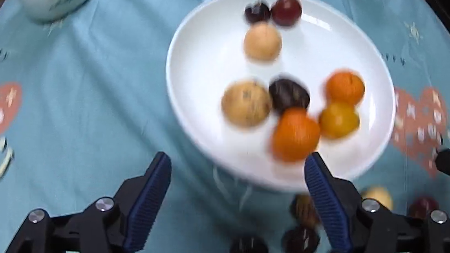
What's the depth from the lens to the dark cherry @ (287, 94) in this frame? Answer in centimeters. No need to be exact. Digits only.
23
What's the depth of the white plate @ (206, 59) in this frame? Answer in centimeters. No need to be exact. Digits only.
27
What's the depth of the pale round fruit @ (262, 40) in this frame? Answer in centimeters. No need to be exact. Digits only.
27
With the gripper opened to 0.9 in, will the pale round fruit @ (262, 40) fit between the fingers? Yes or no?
No.
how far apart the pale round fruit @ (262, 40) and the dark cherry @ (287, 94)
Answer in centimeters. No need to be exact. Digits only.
7
